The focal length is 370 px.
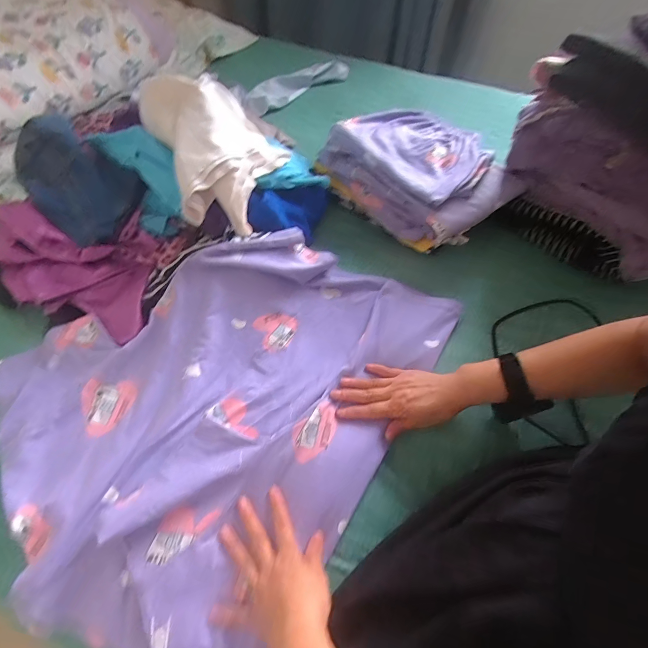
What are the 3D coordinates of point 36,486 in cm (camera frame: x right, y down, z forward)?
(-35.0, 19.9, 45.3)

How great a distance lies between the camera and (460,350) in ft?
1.845

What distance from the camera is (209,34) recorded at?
113.7 centimetres

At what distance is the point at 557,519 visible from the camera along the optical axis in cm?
32.9

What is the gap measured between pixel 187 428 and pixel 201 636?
219 mm

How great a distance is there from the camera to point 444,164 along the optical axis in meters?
0.675

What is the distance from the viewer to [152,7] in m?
1.028

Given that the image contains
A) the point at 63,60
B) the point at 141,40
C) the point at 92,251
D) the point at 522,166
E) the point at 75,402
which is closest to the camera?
the point at 75,402

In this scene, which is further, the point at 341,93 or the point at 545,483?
the point at 341,93

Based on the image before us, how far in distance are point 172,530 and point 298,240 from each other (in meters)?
0.425

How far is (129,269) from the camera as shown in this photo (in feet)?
1.925

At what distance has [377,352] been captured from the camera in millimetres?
562

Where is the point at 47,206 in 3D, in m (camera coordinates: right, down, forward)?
(-0.456, -0.194, 0.613)

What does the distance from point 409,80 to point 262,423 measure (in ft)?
3.843

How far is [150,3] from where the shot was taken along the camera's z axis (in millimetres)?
1028

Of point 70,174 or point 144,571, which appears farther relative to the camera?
point 70,174

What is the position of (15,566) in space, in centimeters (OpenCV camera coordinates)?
(-34.5, 27.1, 41.5)

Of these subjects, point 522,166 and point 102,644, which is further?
point 522,166

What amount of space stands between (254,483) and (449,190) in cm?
54.1

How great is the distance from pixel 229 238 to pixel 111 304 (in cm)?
20.9

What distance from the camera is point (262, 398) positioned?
518mm

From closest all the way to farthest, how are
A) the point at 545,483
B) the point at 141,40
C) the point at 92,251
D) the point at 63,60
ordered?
the point at 545,483, the point at 92,251, the point at 63,60, the point at 141,40

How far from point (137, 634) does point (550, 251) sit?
83.1 cm
